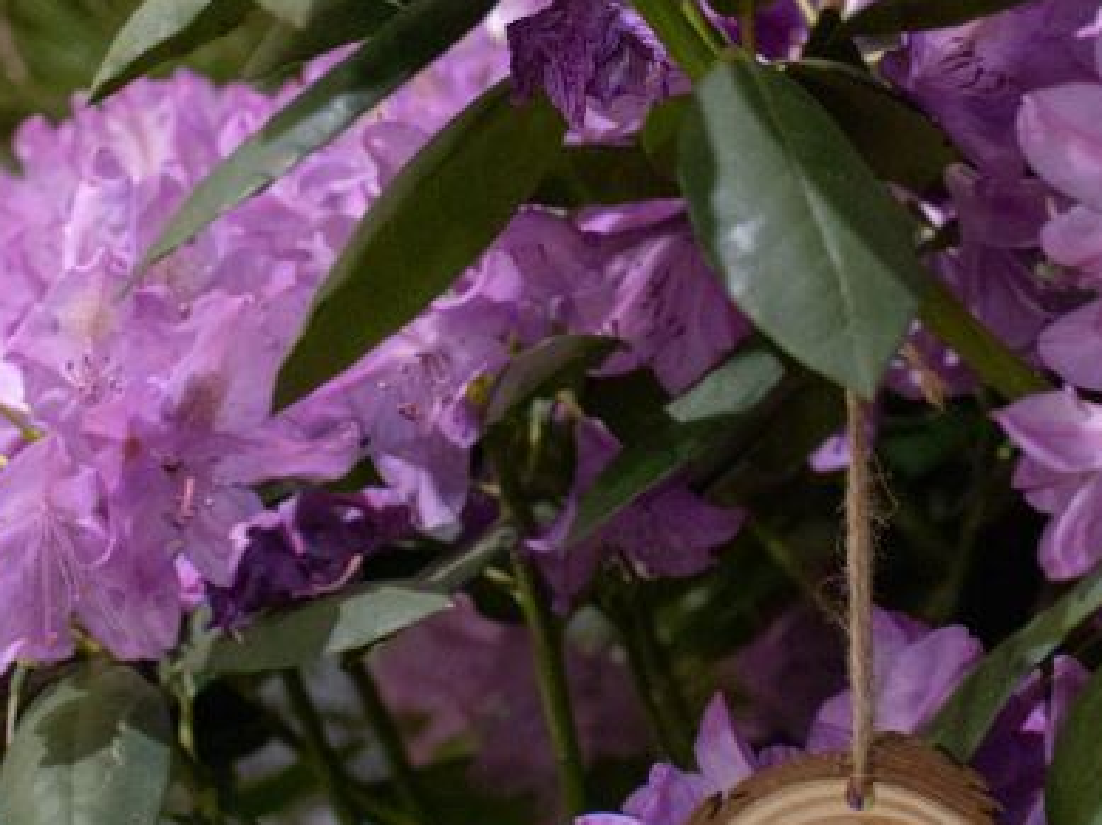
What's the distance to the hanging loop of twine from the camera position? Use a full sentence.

The distance from the camera to the hanging loop of twine is 820 millimeters.

